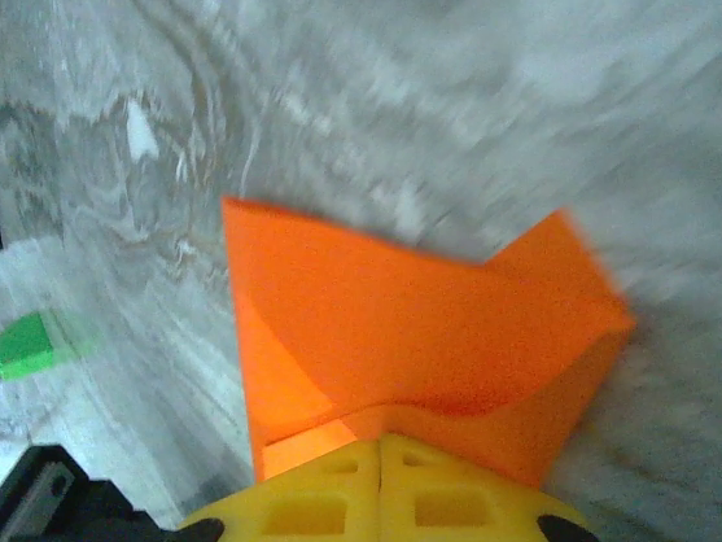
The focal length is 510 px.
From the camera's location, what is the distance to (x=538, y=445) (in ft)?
0.228

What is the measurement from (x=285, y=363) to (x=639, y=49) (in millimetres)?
86

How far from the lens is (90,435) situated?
319 mm

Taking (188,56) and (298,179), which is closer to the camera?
(298,179)

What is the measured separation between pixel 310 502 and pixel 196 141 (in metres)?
0.088

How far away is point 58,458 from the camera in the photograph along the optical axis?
168 millimetres

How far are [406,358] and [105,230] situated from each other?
0.154 metres

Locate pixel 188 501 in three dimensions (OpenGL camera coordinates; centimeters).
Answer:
(-6.8, -9.0, -19.9)

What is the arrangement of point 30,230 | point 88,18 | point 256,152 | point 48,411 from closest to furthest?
point 256,152 → point 88,18 → point 30,230 → point 48,411

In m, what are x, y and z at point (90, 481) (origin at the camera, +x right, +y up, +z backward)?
(-0.095, -0.074, -0.178)

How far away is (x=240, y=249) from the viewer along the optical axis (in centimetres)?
11.1

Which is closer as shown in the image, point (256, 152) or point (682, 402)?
point (682, 402)

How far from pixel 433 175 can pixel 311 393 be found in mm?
56

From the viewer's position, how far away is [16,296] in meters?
0.414

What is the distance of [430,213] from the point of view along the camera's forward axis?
75mm

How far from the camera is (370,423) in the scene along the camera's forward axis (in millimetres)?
95

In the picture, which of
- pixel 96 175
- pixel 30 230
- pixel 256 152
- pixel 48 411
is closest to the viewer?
pixel 256 152

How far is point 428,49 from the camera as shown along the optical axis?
0.068m

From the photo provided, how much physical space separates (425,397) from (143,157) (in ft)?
0.375

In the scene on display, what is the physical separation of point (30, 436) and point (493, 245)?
69.5 cm

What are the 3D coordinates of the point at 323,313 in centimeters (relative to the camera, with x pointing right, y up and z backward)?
(-0.7, -0.8, -9.7)

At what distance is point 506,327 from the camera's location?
70mm
